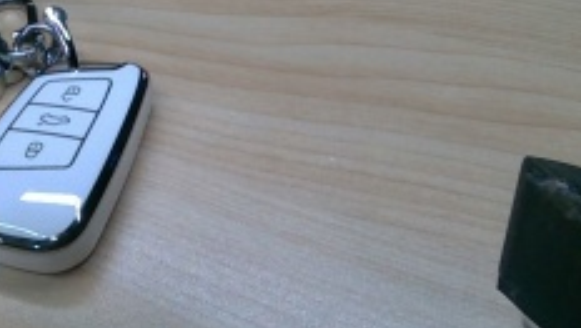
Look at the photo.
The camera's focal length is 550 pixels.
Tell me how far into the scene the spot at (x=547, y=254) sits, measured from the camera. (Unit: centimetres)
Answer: 8.6 centimetres
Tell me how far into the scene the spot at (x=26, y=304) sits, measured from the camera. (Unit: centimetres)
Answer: 12.1 centimetres
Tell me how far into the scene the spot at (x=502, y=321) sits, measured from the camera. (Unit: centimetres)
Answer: 13.8 centimetres
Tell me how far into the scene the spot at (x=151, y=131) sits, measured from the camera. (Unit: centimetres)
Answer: 15.9 centimetres
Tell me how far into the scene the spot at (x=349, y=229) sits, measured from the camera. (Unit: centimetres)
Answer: 14.8 centimetres
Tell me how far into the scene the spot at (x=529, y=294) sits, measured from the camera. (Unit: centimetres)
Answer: 8.9 centimetres
